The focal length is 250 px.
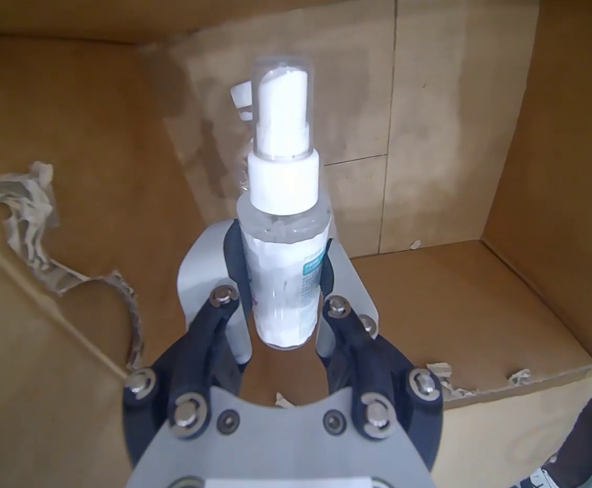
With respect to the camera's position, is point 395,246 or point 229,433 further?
point 395,246

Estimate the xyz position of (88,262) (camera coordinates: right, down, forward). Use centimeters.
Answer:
(-8.8, 0.8, 10.0)

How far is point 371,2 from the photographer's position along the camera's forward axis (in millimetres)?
154

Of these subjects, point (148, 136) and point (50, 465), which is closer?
point (50, 465)

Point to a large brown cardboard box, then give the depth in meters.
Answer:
(455, 122), 0.206 meters

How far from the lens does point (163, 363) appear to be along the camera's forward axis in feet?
0.251

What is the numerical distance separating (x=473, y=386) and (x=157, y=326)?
0.210m

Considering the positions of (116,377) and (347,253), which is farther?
(347,253)

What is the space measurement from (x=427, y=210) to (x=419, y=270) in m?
0.061

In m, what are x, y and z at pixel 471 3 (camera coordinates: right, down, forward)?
(0.119, -0.163, 0.157)

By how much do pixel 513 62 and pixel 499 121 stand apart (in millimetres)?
45

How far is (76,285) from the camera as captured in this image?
95 mm

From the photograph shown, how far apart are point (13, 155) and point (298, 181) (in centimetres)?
9.6

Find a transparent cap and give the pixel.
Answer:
(283, 110)

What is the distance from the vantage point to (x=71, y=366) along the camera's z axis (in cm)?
9.1

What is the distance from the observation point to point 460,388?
16.7cm

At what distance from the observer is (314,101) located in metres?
0.188

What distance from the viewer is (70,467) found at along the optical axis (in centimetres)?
8.4

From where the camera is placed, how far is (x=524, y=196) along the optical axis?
0.727 ft
